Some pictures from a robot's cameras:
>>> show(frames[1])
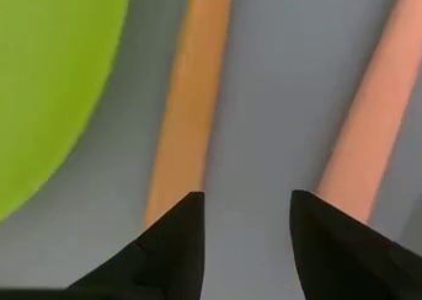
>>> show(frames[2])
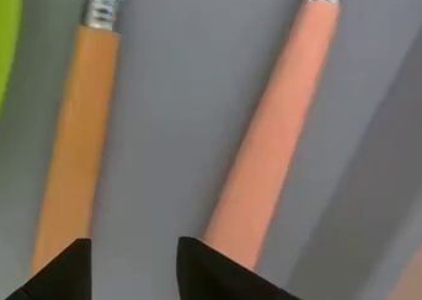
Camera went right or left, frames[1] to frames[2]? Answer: Right.
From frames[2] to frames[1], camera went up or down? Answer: Down.
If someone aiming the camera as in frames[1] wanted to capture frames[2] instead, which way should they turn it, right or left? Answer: Right.
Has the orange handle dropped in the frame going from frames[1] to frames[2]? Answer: Yes.
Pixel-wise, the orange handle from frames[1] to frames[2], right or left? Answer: Left.
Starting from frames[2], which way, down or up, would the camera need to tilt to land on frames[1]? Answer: Down.
